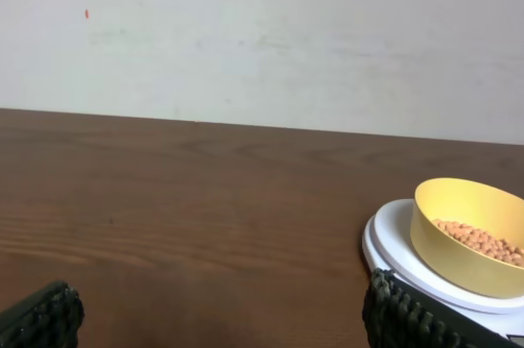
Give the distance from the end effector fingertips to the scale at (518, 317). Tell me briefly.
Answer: Straight-line range from the fingertips to the scale: 303 mm.
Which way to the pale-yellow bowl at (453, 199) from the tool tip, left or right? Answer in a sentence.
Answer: The lateral correction needed for the pale-yellow bowl is to the right.
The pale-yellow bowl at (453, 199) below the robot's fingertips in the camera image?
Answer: No.
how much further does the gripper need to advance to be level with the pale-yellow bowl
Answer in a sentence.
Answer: Along the tool axis, the pale-yellow bowl sits beyond the tool tip by 219 mm.
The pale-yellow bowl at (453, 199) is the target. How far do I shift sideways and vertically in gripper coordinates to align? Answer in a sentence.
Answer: Aligning the claw with the pale-yellow bowl at (453, 199) in the gripper frame takes 227 mm to the right and 92 mm down.
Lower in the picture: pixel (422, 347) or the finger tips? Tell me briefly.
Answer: In the picture, pixel (422, 347) appears lower than the finger tips.
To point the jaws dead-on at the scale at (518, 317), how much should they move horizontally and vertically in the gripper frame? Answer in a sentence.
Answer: To line the gripper up with the scale at (518, 317) in its own frame, it should move 236 mm to the right and 145 mm down.
